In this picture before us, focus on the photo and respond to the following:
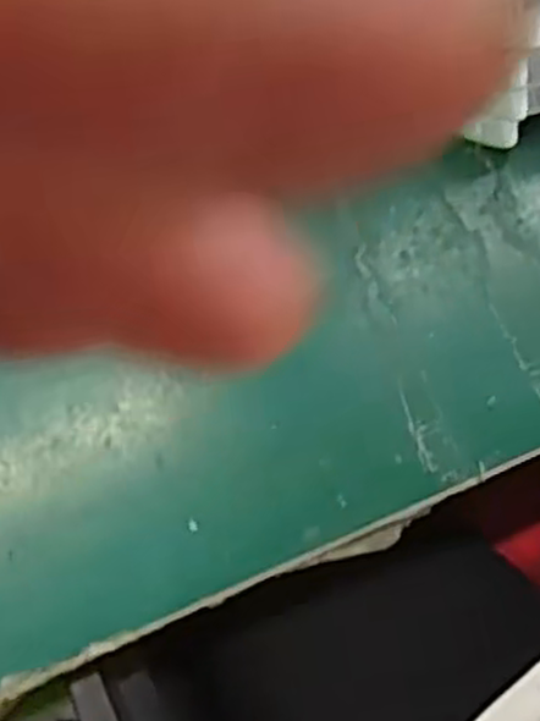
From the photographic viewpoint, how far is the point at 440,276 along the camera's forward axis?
0.37 metres

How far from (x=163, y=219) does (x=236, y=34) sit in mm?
85

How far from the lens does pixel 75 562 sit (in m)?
0.38

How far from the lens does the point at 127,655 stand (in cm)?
46.2

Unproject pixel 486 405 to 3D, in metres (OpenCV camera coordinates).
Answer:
(0.085, 0.017, 0.365)

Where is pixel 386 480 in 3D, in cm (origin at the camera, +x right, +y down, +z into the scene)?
(4.6, 4.7, 36.6)

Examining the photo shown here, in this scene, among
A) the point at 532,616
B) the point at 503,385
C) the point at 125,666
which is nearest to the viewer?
the point at 503,385

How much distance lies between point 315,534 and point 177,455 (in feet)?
0.21

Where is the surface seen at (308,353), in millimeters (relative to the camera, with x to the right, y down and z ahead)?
(16, -3, 376)

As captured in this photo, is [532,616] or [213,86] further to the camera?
[532,616]

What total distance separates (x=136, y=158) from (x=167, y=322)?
0.234ft

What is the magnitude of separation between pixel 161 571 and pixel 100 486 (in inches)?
1.65

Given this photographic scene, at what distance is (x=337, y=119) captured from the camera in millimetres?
380

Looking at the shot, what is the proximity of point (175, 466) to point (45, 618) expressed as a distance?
0.268 ft

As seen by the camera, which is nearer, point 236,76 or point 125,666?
point 236,76

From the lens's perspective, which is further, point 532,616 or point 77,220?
point 532,616

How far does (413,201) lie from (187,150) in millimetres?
98

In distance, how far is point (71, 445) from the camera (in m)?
0.38

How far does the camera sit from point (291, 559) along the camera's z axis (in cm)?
37.0

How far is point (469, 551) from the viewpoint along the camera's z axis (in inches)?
21.63

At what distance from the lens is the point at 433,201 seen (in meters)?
0.38

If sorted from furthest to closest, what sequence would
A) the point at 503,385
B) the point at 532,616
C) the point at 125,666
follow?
the point at 532,616, the point at 125,666, the point at 503,385

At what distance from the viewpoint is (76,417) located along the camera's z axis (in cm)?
38.5
